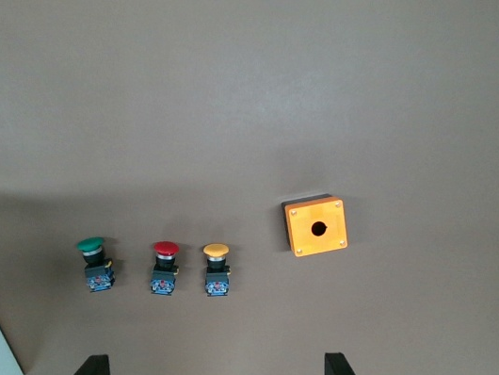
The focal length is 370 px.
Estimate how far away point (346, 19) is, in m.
0.506
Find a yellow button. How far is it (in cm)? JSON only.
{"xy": [215, 250], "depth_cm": 55.5}
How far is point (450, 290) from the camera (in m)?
0.619
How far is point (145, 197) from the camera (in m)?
0.552
